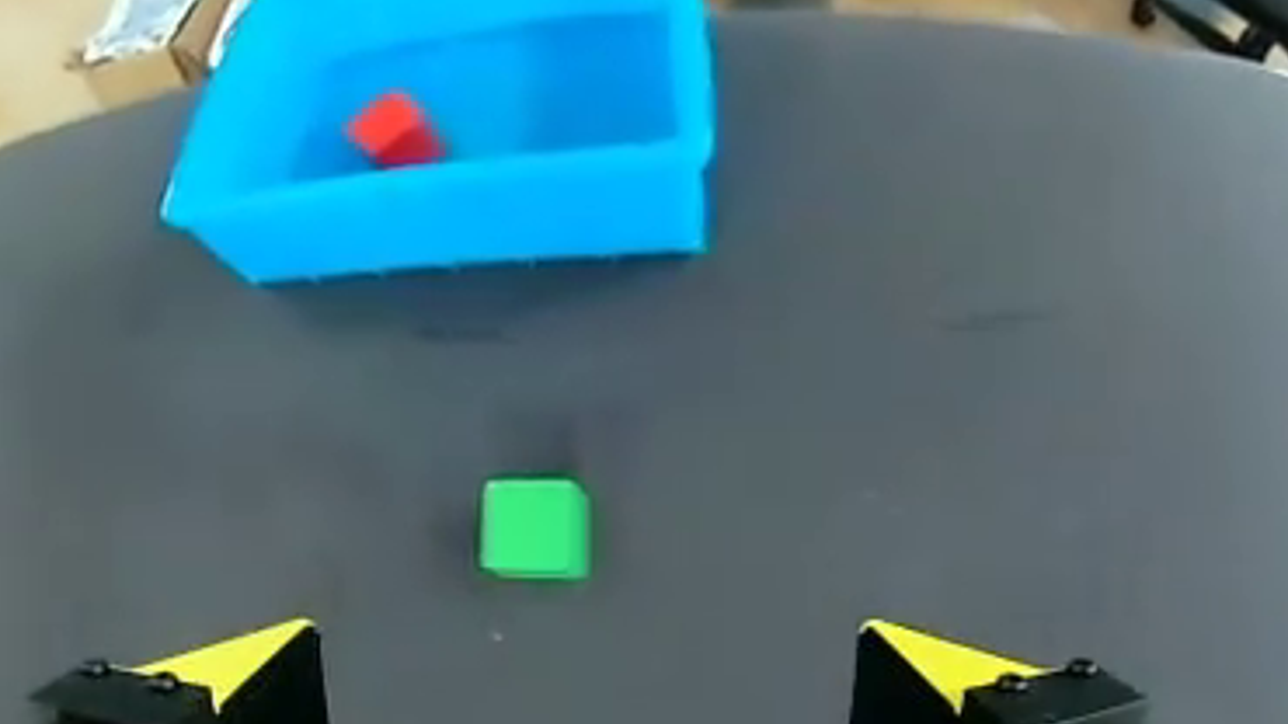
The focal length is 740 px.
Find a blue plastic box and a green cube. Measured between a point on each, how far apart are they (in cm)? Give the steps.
Blue plastic box: at (541, 33), depth ≈ 35.1 cm
Green cube: at (534, 513), depth ≈ 23.3 cm
Difference across the image ≈ 22.2 cm
Depth difference = 35.1 − 23.3 = 11.8 cm
Distance = √(difference across the image² + depth difference²) = √(22.2² + 11.8²) = 25.1 cm
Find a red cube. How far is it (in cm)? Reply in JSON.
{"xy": [395, 137], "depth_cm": 30.2}
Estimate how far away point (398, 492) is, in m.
0.273
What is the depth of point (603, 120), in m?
0.325
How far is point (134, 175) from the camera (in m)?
0.375
